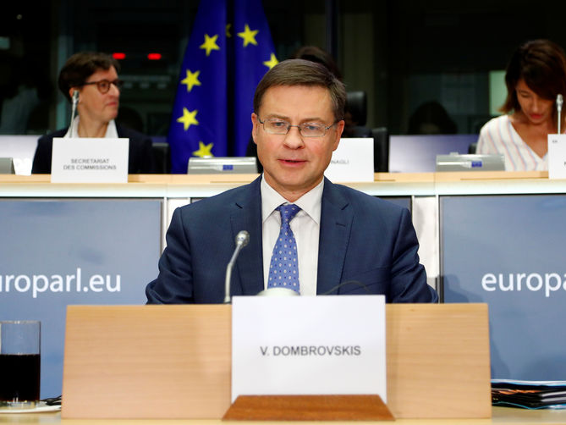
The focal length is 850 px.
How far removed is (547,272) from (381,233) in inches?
40.9

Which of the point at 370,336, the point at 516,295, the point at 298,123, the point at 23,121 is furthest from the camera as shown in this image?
the point at 23,121

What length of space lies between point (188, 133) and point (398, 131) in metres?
2.09

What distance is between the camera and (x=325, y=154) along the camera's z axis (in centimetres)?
227

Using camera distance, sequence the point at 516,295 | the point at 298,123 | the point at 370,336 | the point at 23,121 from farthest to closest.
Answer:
the point at 23,121 → the point at 516,295 → the point at 298,123 → the point at 370,336

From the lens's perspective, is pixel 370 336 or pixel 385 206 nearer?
pixel 370 336

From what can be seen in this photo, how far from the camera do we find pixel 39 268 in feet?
10.3

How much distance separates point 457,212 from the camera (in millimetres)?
3125

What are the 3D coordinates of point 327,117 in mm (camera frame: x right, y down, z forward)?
(119, -252, 2240)

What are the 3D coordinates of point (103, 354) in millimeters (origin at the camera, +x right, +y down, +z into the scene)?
(-332, 262, 1573)

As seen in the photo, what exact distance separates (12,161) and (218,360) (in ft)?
7.21

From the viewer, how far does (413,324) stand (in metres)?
1.56

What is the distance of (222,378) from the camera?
154 cm

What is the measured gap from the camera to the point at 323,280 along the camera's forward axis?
219 cm

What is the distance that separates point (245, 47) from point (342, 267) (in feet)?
11.0

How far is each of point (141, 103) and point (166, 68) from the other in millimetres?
350

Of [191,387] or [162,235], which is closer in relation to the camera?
[191,387]

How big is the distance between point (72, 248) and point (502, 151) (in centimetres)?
203

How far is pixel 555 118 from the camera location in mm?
3966

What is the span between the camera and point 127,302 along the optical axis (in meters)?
3.13

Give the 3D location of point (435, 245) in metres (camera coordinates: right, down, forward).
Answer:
(0.57, 0.12, 3.13)

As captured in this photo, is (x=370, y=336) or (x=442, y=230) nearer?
(x=370, y=336)

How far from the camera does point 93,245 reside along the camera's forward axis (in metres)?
3.16
